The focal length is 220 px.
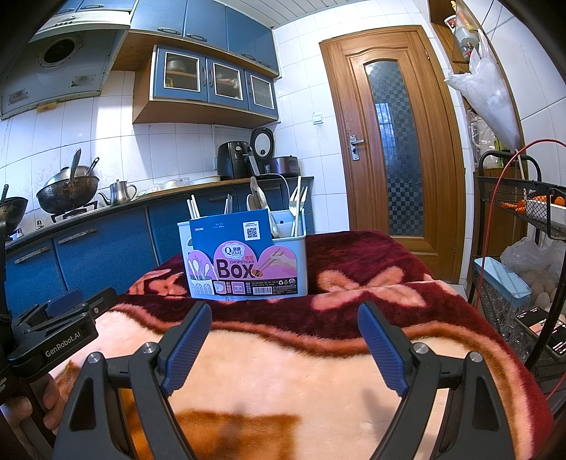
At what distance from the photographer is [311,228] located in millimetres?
1667

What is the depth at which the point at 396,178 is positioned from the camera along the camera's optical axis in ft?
4.129

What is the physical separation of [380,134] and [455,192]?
25.09 inches

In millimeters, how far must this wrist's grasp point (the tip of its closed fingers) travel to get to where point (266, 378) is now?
78

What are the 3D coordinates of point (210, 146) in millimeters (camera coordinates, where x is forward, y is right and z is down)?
(1424, -541, -737)

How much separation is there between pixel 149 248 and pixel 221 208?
383 millimetres

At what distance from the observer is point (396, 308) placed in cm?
21.4

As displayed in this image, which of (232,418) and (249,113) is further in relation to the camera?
(249,113)

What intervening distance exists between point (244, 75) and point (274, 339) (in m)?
1.710

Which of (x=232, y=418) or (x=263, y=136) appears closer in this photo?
(x=232, y=418)

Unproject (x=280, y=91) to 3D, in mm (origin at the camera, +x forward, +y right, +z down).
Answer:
(1506, -28, -1307)

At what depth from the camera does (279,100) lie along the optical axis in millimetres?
1536

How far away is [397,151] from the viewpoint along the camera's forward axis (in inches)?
46.98

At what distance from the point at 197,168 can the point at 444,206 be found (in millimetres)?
1696

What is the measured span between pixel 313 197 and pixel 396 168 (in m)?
0.679

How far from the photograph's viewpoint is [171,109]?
3.068 feet

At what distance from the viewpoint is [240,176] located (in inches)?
50.45

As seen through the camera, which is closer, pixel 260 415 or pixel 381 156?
pixel 260 415

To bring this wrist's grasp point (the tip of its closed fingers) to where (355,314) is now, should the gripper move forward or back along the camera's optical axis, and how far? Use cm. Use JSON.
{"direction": "forward", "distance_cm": 9.3}

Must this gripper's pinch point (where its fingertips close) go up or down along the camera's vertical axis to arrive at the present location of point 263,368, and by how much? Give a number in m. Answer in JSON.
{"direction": "down", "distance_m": 0.070}

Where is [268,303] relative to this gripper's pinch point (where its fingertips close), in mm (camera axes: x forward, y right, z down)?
(148, -21, 39)

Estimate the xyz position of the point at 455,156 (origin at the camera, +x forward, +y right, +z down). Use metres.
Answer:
(0.972, 1.096, -0.572)

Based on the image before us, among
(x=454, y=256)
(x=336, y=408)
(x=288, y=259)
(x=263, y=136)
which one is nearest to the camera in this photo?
(x=336, y=408)

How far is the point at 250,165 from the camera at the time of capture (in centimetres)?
127.1

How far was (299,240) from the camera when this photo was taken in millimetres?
283

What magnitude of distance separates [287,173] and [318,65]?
3.183ft

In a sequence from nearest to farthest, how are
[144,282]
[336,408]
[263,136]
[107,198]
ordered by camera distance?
[336,408] → [144,282] → [107,198] → [263,136]
